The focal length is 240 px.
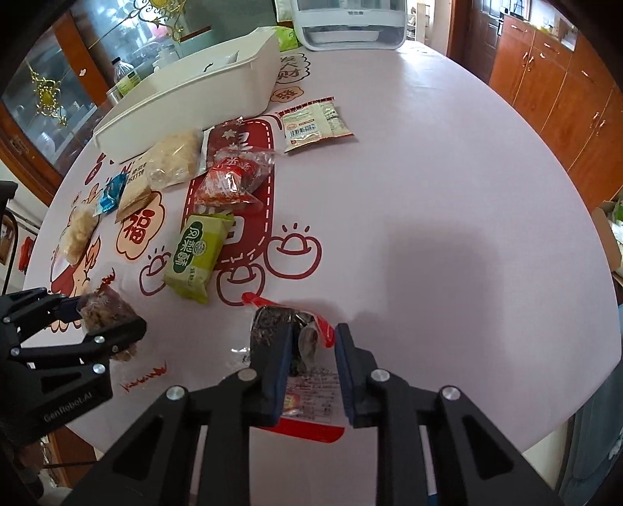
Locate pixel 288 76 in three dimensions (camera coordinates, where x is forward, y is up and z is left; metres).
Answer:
(0.318, 0.339, 0.042)

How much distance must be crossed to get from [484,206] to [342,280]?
154 mm

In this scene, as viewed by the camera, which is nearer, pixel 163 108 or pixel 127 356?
pixel 127 356

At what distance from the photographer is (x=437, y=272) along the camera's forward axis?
0.515 ft

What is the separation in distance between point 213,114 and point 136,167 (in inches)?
5.35

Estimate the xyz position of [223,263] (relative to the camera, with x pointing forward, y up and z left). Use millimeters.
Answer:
(181, 4, 71)

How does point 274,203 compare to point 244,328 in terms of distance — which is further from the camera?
point 274,203

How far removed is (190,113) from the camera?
0.771 feet

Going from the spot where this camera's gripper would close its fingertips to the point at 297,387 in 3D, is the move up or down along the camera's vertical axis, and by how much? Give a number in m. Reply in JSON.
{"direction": "down", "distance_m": 0.031}

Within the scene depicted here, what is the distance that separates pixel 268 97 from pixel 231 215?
0.699 ft

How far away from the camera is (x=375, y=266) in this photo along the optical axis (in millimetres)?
165

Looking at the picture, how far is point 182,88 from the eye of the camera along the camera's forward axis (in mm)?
193

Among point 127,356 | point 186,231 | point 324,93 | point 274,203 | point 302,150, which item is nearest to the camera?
point 127,356

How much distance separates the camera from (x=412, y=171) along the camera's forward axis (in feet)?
0.643

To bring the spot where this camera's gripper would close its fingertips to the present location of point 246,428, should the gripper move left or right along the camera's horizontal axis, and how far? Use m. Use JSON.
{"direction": "left", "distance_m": 0.021}

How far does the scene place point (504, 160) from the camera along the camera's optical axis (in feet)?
0.632

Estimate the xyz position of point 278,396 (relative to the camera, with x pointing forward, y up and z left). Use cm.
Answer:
(7.3, -4.4, 1.2)

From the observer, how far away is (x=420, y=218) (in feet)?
0.576

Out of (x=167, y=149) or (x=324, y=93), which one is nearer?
(x=167, y=149)

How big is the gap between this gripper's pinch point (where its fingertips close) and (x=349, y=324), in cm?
3.2

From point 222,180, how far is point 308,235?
0.086m

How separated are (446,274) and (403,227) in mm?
50

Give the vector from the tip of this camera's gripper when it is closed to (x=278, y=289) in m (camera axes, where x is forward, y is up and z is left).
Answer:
(0.038, 0.022, 0.025)

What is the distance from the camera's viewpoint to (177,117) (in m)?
0.236

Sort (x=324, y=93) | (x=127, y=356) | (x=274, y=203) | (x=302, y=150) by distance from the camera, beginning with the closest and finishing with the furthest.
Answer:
(x=127, y=356)
(x=274, y=203)
(x=302, y=150)
(x=324, y=93)

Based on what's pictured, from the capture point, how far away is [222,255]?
0.603 feet

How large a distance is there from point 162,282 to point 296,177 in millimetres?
155
